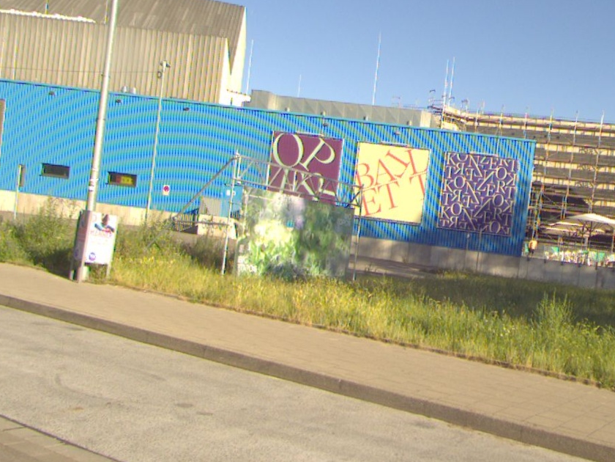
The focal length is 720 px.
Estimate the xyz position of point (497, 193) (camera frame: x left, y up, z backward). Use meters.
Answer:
(-11.17, 2.18, -41.48)

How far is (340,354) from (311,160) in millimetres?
36104

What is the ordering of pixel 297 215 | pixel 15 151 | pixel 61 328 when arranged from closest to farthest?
pixel 61 328 → pixel 297 215 → pixel 15 151

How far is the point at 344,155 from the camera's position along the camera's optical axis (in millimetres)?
44039

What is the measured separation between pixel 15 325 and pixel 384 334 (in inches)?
187

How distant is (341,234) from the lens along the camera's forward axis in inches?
771

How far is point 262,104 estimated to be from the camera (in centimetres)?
5042

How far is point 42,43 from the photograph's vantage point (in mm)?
71921

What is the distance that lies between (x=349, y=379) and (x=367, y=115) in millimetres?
43465

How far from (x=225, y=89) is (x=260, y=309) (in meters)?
64.9

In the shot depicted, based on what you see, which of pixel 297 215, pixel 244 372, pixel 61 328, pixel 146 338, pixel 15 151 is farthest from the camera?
pixel 15 151

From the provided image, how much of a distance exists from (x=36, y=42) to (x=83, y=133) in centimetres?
2790

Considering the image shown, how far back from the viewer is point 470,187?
138 feet

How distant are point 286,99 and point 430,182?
13583 millimetres

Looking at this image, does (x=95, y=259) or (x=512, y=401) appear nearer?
(x=512, y=401)

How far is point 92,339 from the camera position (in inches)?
368

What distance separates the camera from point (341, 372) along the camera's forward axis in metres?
7.70

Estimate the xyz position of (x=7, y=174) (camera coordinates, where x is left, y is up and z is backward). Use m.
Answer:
(18.34, 3.31, -49.72)

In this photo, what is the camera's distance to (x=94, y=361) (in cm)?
809

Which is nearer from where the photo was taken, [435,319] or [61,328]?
[61,328]

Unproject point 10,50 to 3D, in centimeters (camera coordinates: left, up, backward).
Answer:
(2637, 1568, -7293)

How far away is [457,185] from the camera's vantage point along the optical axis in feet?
138

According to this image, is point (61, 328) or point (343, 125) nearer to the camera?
point (61, 328)
